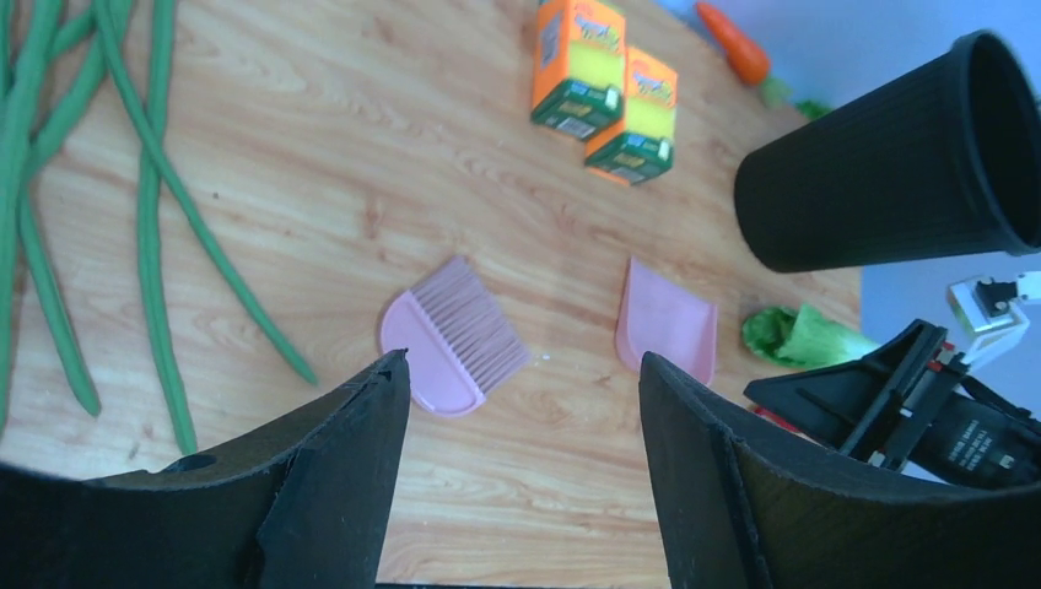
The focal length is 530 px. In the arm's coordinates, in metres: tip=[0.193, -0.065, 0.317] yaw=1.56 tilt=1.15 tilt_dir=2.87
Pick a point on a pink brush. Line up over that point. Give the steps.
Pink brush: at (446, 322)
Going straight down, the gripper lands at: (321, 384)
Offset right in the image ~ 0.101 m
Offset up in the image ~ 0.058 m
Image right, in the arm's axes = (cos(yaw), sin(yaw)) = (cos(1.56), sin(1.56)) = (0.011, 1.000)
Image up, in the arm's axes = (-sin(yaw), cos(yaw)) = (-1.000, 0.011)
Move = offset right * image right + offset up * image up = 0.101 * (0.011, 1.000) + 0.058 * (-1.000, 0.011) = (-0.057, 0.102) m
Target = tip + move = (0.193, -0.065) + (-0.057, 0.102) = (0.136, 0.037) m
Length of the move = sqrt((-0.057)**2 + 0.102**2) = 0.117 m
Lined up to begin with (within 0.02 m)? 0.117 >= 0.02, so no
